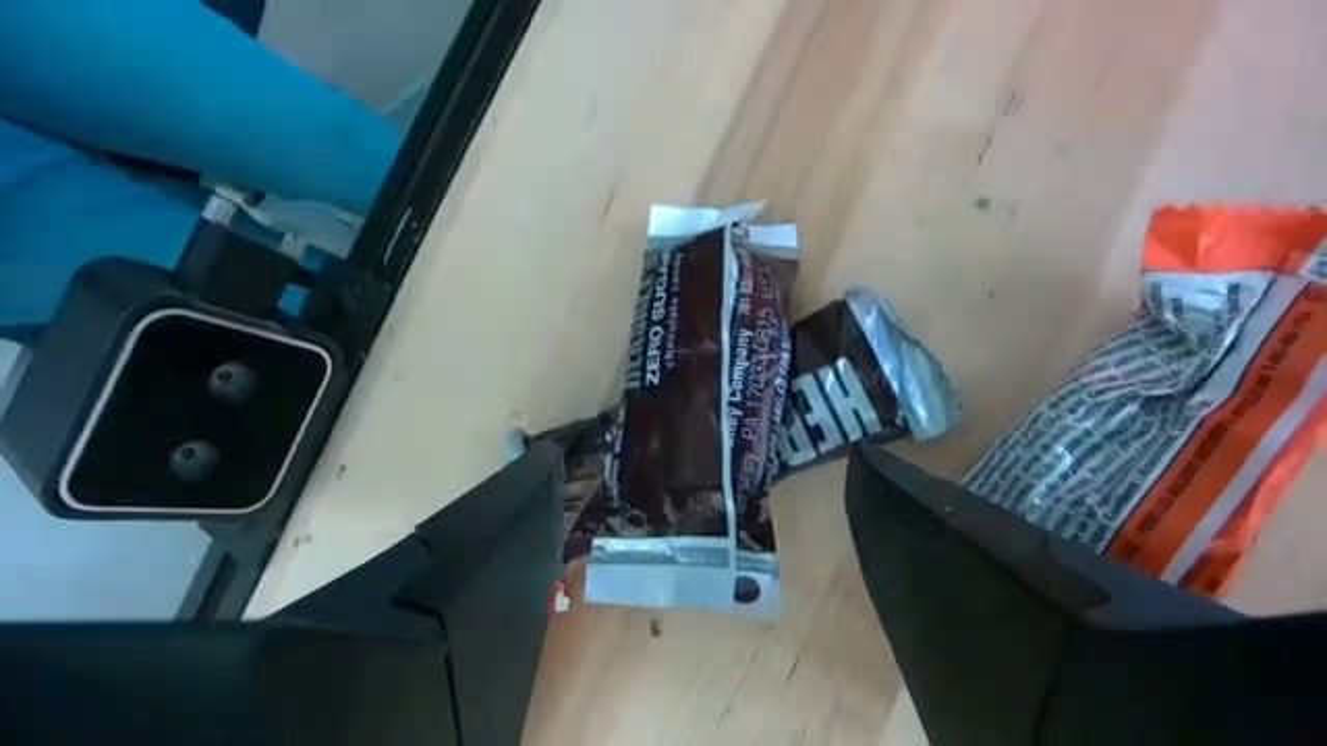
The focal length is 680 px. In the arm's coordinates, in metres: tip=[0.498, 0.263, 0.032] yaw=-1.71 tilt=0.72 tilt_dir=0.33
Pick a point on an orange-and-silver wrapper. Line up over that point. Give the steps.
Orange-and-silver wrapper: at (1187, 415)
Spot straight below the gripper: (725, 483)
Gap right in the image ≈ 0.066 m
Gap up in the image ≈ 0.007 m
Image right, in the arm's axes = (cos(yaw), sin(yaw)) = (cos(-1.71), sin(-1.71)) = (-0.139, -0.990)
Image up, in the arm's axes = (-sin(yaw), cos(yaw)) = (0.990, -0.139)
Move = gap right × image right + gap up × image up = 0.066 × (-0.139, -0.990) + 0.007 × (0.990, -0.139) = (-0.002, -0.066) m
Target = tip + move = (0.498, 0.263) + (-0.002, -0.066) = (0.496, 0.197) m
Distance to move = √((-0.002)² + (-0.066)²) = 0.066 m
Already lined up (within 0.02 m)? 0.066 ≥ 0.02, so no
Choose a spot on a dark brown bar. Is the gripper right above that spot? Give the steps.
Dark brown bar: at (693, 407)
Spot straight below the gripper: (725, 483)
Gap right in the image ≈ -0.006 m
Gap up in the image ≈ 0.012 m
Image right, in the arm's axes = (cos(yaw), sin(yaw)) = (cos(-1.71), sin(-1.71)) = (-0.139, -0.990)
Image up, in the arm's axes = (-sin(yaw), cos(yaw)) = (0.990, -0.139)
Move = gap right × image right + gap up × image up = -0.006 × (-0.139, -0.990) + 0.012 × (0.990, -0.139) = (0.013, 0.004) m
Target = tip + move = (0.498, 0.263) + (0.013, 0.004) = (0.511, 0.267) m
Distance to move = √(0.013² + 0.004²) = 0.014 m
Lined up (within 0.02 m)? 0.014 < 0.02, so yes
